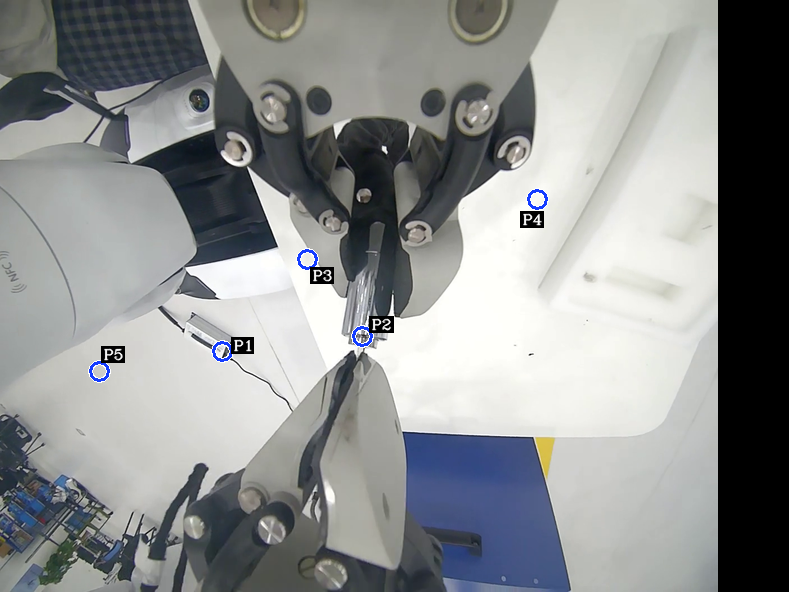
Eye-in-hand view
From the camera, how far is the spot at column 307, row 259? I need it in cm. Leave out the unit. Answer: 41.7
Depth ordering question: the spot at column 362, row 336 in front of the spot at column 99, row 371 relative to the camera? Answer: yep
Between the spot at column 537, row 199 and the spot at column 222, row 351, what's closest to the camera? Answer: spot at column 537, row 199
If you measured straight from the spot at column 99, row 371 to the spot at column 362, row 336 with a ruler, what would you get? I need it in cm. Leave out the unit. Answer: 299.1
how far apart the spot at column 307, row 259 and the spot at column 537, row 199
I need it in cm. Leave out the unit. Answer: 32.2
